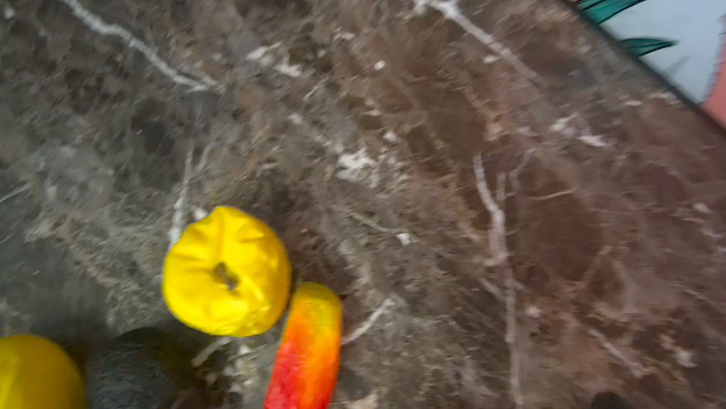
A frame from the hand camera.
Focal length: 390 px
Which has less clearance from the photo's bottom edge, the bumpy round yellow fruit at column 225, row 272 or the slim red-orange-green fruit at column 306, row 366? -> the slim red-orange-green fruit
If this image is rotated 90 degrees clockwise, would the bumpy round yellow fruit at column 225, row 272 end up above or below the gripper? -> above
